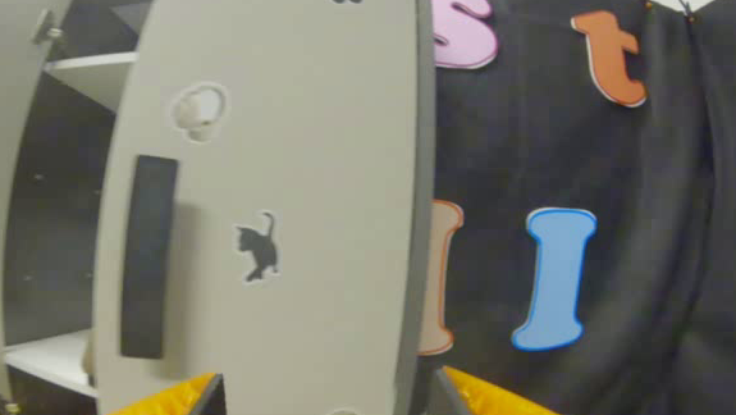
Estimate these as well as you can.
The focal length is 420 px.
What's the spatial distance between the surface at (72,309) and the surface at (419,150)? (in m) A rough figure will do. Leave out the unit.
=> 0.60
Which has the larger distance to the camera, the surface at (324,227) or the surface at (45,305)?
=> surface at (45,305)
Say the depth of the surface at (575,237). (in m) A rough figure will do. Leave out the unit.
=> 0.71
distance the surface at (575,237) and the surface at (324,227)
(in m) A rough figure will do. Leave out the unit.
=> 0.59
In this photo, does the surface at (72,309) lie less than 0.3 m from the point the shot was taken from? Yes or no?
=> no
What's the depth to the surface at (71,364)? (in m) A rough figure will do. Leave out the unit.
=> 0.39
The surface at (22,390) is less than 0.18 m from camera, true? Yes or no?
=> no
